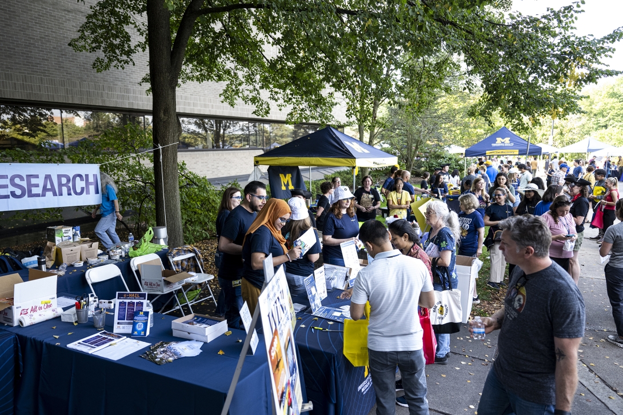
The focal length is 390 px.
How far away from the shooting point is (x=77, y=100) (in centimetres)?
1103

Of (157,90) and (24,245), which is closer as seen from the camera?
(157,90)

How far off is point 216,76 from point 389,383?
9660mm

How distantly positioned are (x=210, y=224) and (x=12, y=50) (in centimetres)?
634

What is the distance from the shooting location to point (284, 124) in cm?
2070

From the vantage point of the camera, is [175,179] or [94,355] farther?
[175,179]

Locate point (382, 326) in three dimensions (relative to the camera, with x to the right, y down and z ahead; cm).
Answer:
(49, 82, 272)

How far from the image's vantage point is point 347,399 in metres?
3.04

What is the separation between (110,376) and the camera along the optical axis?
264 centimetres

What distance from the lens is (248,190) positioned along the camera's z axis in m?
4.39

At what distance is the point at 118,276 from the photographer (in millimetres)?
5473

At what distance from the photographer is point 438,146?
22000 mm

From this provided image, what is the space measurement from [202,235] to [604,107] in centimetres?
4940

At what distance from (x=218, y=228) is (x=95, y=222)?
7810 millimetres

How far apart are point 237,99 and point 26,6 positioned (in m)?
7.76

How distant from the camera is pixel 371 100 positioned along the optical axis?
29.1 ft

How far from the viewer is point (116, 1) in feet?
28.8

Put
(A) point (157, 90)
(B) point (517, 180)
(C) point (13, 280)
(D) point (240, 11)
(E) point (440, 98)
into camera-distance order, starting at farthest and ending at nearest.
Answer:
(E) point (440, 98) > (B) point (517, 180) > (D) point (240, 11) > (A) point (157, 90) > (C) point (13, 280)

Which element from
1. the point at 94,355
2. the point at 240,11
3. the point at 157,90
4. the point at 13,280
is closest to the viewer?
the point at 94,355

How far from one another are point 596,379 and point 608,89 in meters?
52.6

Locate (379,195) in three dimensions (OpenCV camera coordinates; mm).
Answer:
(1594, -273, 9219)

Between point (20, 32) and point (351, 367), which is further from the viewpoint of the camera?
point (20, 32)

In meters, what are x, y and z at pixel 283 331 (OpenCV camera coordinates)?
(-0.16, 0.73, 2.31)
